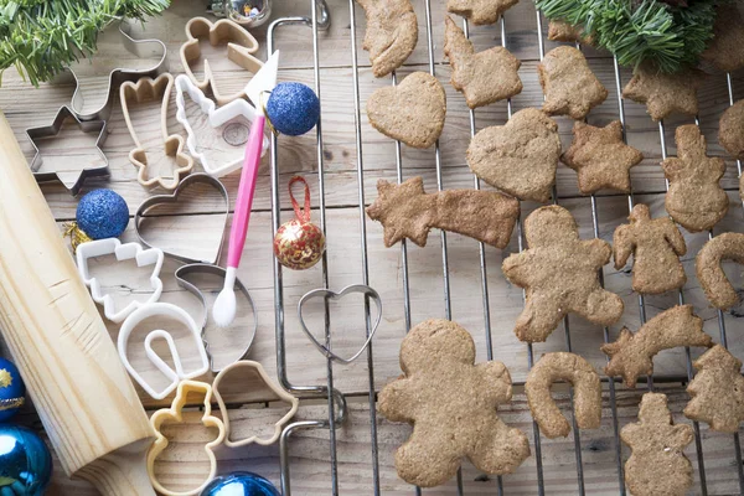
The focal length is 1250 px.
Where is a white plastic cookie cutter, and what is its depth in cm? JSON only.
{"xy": [213, 123], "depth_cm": 80.3}
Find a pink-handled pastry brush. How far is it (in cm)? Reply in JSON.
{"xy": [244, 194], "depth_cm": 76.8}
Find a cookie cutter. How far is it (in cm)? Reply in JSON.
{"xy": [169, 141], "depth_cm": 79.2}
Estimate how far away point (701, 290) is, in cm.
79.7
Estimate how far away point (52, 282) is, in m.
0.723
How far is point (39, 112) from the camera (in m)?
0.810
